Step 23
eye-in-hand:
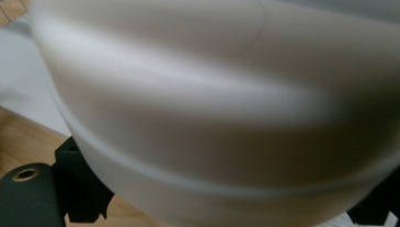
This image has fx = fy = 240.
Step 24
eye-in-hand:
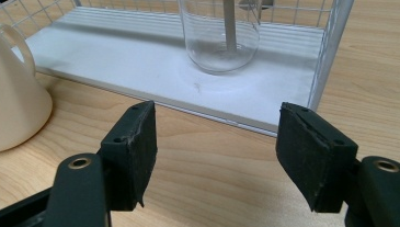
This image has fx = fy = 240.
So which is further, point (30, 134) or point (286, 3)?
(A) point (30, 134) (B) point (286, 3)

B

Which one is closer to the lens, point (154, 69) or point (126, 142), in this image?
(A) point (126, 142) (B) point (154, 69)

A

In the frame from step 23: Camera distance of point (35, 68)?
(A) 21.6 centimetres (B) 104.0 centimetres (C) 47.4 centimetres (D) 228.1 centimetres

A

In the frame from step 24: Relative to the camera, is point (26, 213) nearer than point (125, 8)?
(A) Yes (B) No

A

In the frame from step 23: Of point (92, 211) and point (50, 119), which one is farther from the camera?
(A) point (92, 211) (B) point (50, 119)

B

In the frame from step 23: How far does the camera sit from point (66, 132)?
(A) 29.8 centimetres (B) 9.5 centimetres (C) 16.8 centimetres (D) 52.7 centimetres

C

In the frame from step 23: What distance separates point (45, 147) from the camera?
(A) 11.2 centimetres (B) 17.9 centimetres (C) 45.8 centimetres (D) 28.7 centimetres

B

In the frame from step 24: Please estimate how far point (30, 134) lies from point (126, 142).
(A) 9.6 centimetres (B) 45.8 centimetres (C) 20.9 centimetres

C

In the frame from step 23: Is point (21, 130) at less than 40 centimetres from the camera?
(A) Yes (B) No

A

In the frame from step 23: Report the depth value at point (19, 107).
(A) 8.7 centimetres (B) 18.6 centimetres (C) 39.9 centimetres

B

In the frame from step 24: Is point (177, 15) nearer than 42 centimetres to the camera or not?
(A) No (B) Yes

B

